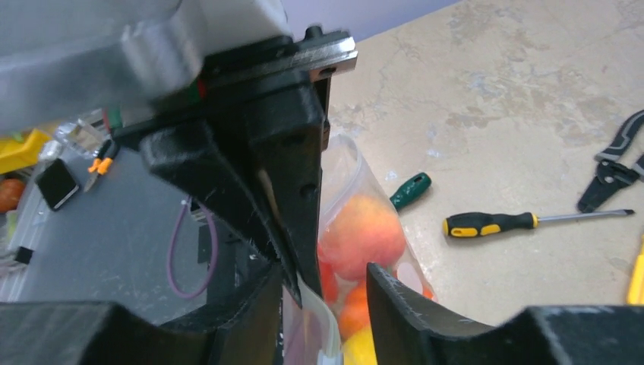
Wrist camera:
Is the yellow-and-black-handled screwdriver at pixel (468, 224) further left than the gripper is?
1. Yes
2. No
2
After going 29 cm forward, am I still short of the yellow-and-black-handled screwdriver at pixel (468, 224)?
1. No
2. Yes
1
